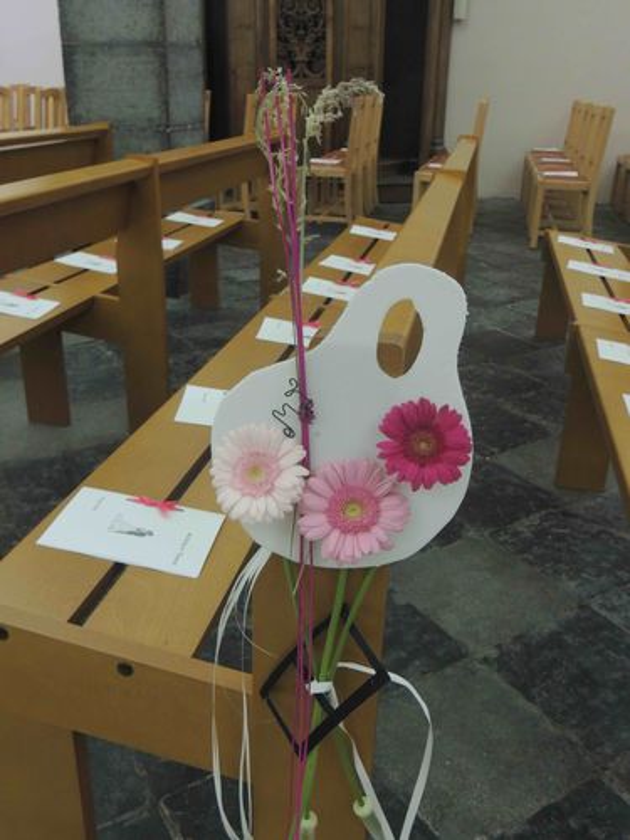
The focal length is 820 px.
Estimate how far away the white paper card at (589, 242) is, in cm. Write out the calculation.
Edge pixels: (556, 238), (614, 250)
Real span ≈ 24.4 cm
Span in the image = sqrt((614 - 556)^2 + (250 - 238)^2) = 59 px
Distance from the camera = focal length * real span / span in the image = 820 * 24.4 / 59 = 339.1 cm
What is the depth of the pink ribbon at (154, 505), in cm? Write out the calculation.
Edge pixels: (128, 500), (179, 507)
Real span ≈ 8.8 cm
Span in the image = sqrt((179 - 128)^2 + (507 - 500)^2) = 51 px
Distance from the camera = focal length * real span / span in the image = 820 * 8.8 / 51 = 141.5 cm
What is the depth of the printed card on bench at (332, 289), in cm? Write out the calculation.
Edge pixels: (303, 283), (354, 294)
Real span ≈ 17.2 cm
Span in the image = sqrt((354 - 303)^2 + (294 - 283)^2) = 52 px
Distance from the camera = focal length * real span / span in the image = 820 * 17.2 / 52 = 271.2 cm
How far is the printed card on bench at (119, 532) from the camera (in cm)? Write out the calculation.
Edge pixels: (55, 516), (212, 548)
Real span ≈ 25.9 cm
Span in the image = sqrt((212 - 55)^2 + (548 - 516)^2) = 160 px
Distance from the camera = focal length * real span / span in the image = 820 * 25.9 / 160 = 132.7 cm
